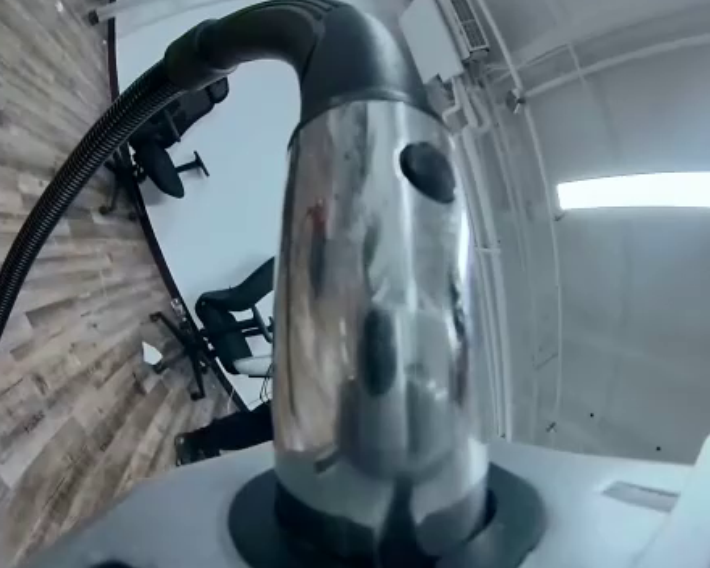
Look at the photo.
From this vantage point, how far off is pixel (523, 250)?
A. 220 cm
B. 675 cm
C. 126 cm
D. 386 cm
A.

From this vantage point, how far off is pixel (575, 302)?
A. 224 cm
B. 2191 cm
C. 1024 cm
D. 479 cm
A.

From this vantage point, how far off is pixel (489, 217)?
A. 203 cm
B. 93 cm
A.

From this vantage point, how far off is pixel (562, 168)?
A. 180 cm
B. 336 cm
C. 628 cm
D. 1172 cm
A.

From this vantage point, how far off is pixel (576, 344)?
A. 1801 cm
B. 461 cm
C. 233 cm
D. 911 cm
C.

From this vantage point, how far off is pixel (586, 299)?
A. 133 cm
B. 521 cm
C. 209 cm
D. 330 cm
C.

